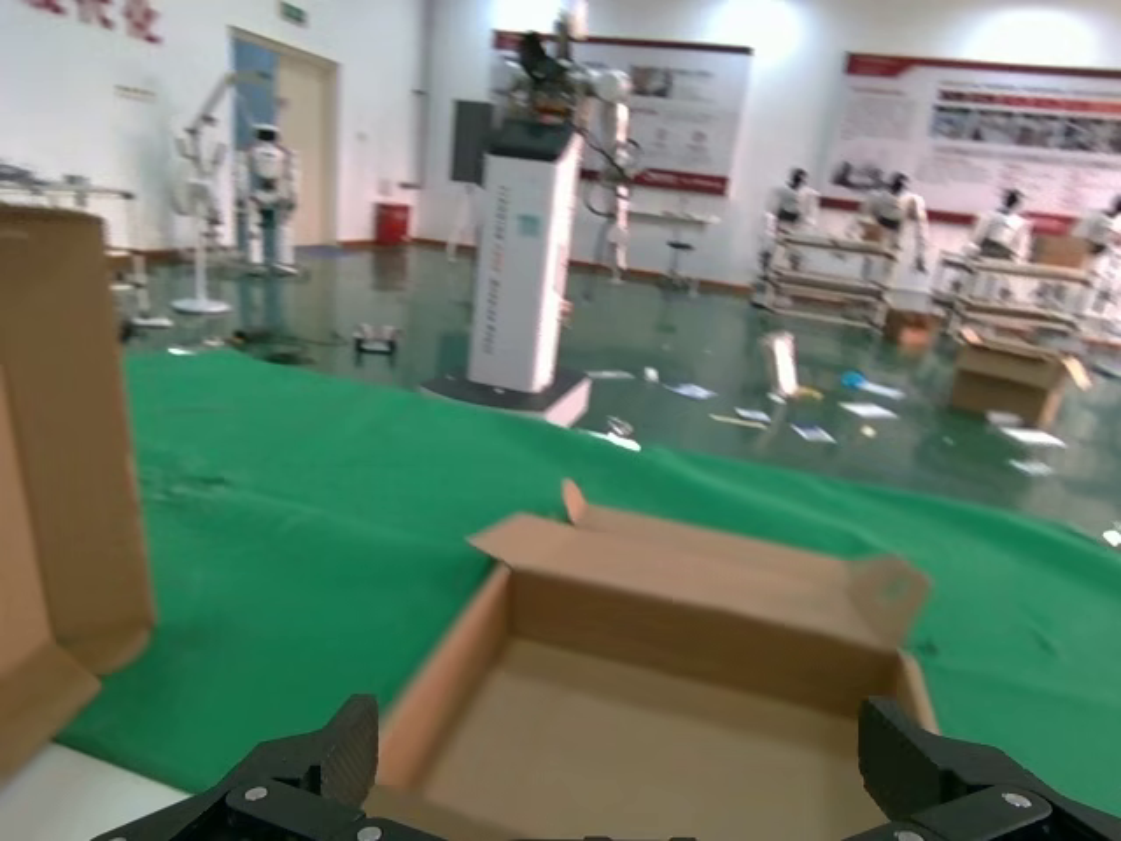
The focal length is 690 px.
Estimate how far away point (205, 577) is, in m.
0.468
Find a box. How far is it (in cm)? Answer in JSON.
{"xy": [683, 703], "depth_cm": 40.8}
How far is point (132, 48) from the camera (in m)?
4.654
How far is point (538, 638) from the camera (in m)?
0.445
